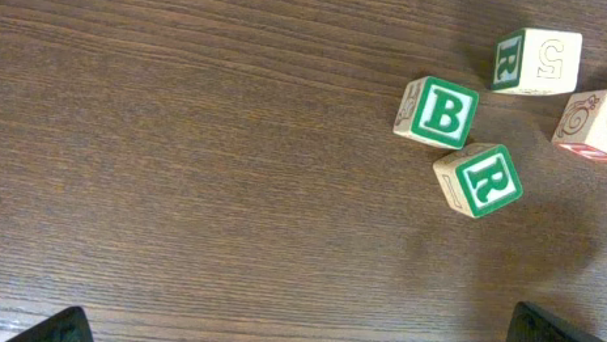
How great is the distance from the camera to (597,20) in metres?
0.248

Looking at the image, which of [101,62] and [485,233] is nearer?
[101,62]

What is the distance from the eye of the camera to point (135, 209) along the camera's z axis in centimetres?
23.9

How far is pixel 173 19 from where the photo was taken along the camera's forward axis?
0.233 m

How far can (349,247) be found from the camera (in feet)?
0.817

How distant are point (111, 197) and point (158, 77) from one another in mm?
72

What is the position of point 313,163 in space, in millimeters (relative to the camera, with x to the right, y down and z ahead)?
(6, -4, 244)

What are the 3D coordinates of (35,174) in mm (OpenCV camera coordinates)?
(-149, 2, 234)

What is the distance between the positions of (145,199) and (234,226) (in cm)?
5.2

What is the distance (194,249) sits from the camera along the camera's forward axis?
24.3cm

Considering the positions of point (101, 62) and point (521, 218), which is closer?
point (101, 62)

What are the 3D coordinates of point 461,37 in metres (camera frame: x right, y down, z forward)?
(0.090, -0.076, 0.243)

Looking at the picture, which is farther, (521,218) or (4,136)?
(521,218)

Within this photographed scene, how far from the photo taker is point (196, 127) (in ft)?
0.781

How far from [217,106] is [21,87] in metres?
0.107

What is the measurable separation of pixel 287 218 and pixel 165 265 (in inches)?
2.95

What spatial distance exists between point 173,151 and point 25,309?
0.125 meters

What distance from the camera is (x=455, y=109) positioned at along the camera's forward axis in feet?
0.704

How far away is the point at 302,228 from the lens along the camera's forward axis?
0.808ft

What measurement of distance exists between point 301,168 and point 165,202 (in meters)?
0.079

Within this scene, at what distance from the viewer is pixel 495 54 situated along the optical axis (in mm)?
244
